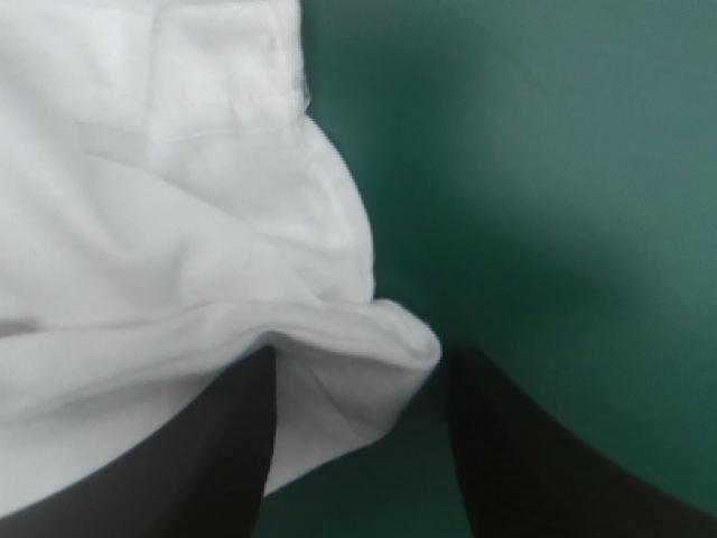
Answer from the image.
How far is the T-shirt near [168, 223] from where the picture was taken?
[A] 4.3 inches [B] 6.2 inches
[A]
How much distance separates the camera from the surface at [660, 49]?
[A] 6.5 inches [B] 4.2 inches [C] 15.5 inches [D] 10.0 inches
[B]
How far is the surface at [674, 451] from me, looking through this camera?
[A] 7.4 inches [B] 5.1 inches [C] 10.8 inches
[B]
